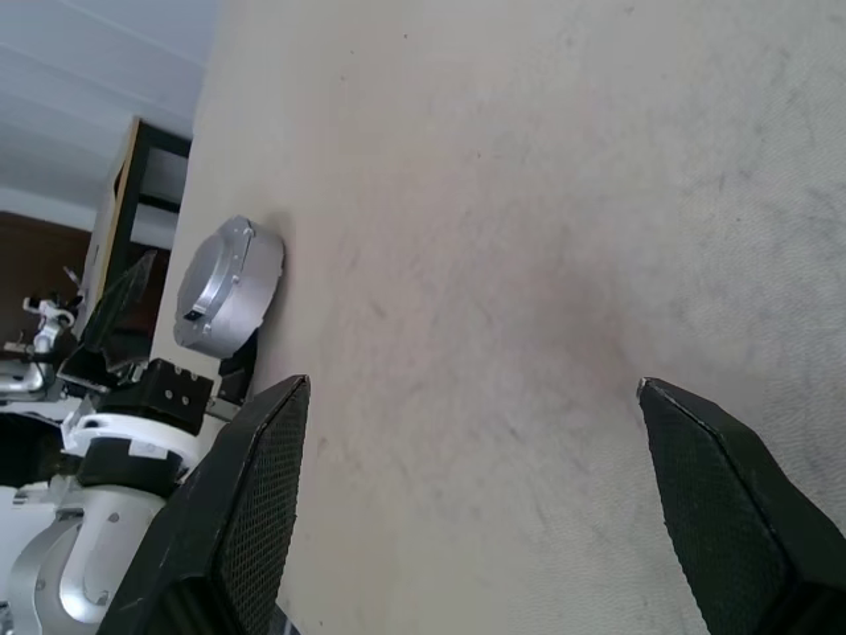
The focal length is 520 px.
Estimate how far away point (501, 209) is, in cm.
17.7
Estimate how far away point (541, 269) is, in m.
0.156
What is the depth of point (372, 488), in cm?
20.4
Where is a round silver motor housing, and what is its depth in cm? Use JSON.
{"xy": [230, 281], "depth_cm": 31.1}
